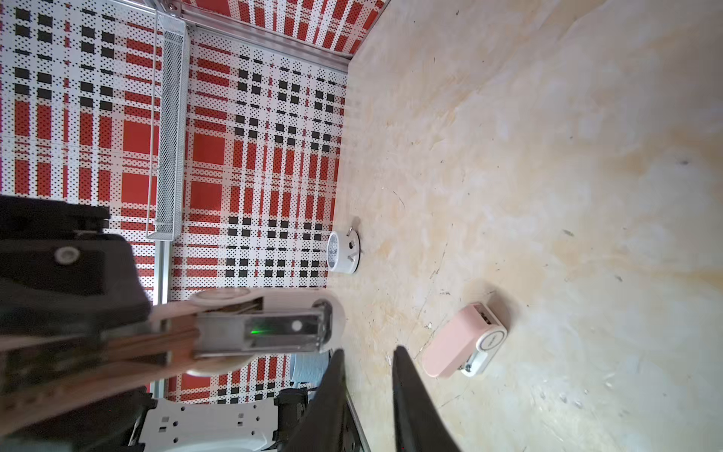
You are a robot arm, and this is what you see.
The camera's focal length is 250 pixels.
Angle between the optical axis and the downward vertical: 70 deg
